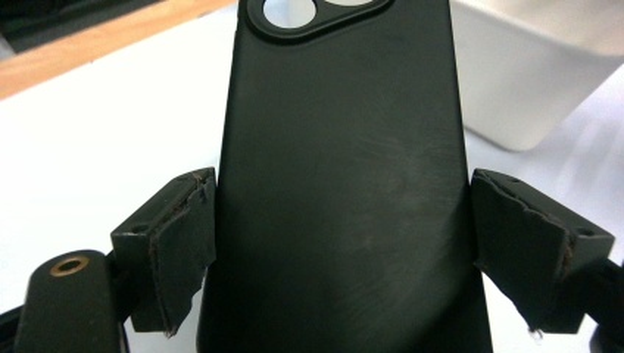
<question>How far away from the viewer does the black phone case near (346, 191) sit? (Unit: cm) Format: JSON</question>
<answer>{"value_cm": 8.8}</answer>
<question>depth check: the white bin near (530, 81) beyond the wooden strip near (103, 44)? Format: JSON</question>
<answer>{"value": false}</answer>
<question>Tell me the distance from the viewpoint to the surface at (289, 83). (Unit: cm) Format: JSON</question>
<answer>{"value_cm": 9.5}</answer>
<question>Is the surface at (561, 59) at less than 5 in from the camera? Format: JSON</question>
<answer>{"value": false}</answer>
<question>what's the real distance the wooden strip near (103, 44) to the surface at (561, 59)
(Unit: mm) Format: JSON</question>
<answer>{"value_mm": 423}</answer>
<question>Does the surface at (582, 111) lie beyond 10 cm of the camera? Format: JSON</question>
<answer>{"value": true}</answer>
